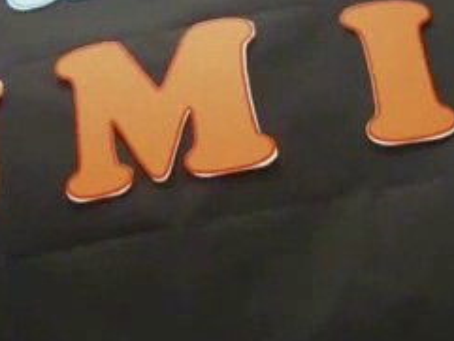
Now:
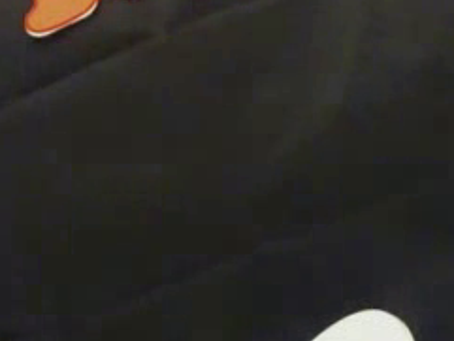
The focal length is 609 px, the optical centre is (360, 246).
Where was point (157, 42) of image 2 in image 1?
[175, 233]
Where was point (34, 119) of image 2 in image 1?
[57, 273]
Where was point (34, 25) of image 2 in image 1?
[74, 190]
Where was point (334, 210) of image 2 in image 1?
out of view
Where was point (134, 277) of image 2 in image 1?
out of view
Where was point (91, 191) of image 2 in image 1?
out of view
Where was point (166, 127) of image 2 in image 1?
[169, 309]
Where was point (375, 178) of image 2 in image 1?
out of view
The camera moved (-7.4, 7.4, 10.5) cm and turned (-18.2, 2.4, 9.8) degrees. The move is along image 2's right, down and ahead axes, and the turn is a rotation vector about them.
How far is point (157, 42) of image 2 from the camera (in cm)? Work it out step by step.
In image 1: (175, 233)
Lens distortion: too large to triangulate
Depth by eye ≈ 85.3 cm
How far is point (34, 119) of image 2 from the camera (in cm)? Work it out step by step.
In image 1: (57, 273)
Lens distortion: too large to triangulate
Depth by eye ≈ 86.3 cm
